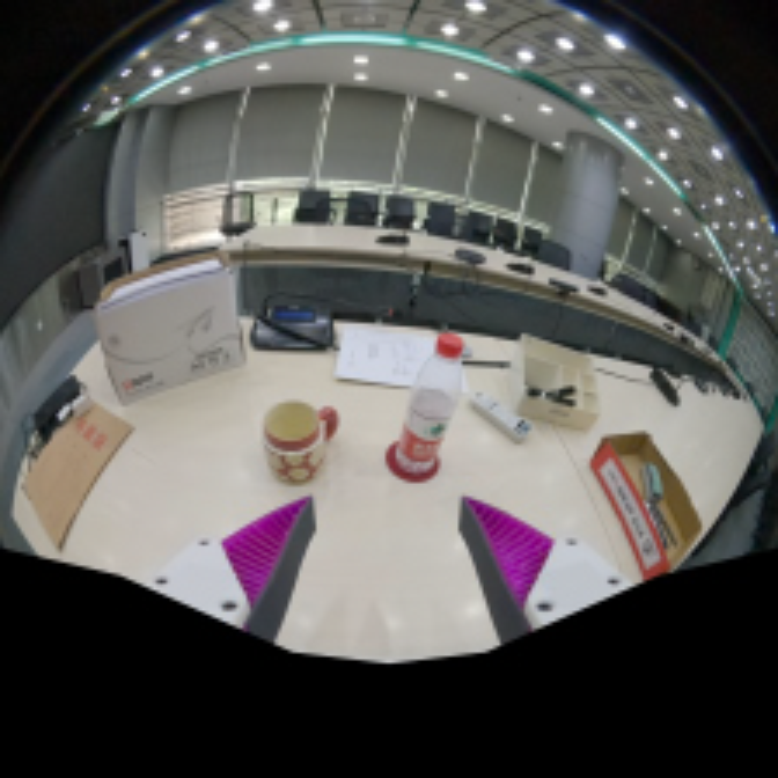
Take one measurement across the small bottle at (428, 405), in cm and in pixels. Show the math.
Actual size ≈ 5.3 cm
Opposite edges: (411, 399), (450, 414)
Size in pixels = √((450 − 411)² + (414 − 399)²) = 42 px
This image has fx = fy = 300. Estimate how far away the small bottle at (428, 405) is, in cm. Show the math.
Depth = focal length × actual size / size in pixels = 300 × 5.3 / 42 = 37.9 cm
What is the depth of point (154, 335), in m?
0.43
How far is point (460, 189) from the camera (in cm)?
440.6
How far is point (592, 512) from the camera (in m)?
0.43
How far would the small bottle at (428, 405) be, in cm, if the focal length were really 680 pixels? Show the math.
Depth = focal length × actual size / size in pixels = 680 × 5.3 / 42 = 85.8 cm
